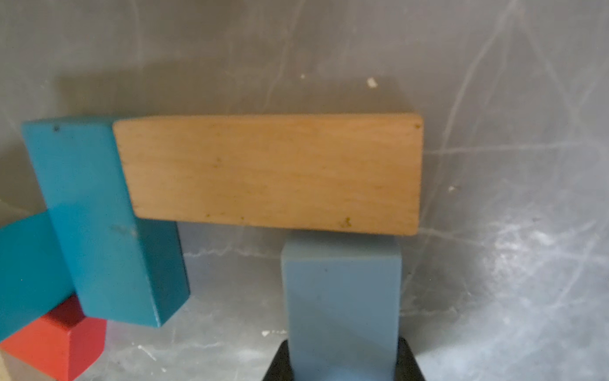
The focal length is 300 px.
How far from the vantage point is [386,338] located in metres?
0.074

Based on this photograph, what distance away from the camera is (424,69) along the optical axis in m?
0.065

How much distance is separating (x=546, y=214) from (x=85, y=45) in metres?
0.128

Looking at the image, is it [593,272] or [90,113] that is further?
[90,113]

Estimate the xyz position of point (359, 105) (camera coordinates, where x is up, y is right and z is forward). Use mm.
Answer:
(20, 14, 72)

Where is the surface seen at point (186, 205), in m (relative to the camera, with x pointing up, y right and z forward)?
(-0.003, -0.029, 0.076)

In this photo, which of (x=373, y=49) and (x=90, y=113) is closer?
(x=373, y=49)

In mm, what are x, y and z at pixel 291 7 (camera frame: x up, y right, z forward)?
(40, -3, 69)

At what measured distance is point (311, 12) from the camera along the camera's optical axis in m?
0.068

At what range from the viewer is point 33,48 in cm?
9.1

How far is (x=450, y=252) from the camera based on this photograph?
0.254 ft

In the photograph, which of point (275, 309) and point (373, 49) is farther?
point (275, 309)

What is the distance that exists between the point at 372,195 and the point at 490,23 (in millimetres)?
42

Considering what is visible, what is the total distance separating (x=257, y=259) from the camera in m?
0.095

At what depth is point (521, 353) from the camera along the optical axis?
0.081 meters

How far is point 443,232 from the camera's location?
7.6 cm

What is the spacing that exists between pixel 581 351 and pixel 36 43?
6.82 inches

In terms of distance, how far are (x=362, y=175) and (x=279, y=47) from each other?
0.119ft

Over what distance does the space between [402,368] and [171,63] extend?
0.317ft

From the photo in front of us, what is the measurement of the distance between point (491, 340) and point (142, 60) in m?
0.122

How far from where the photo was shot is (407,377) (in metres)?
0.074
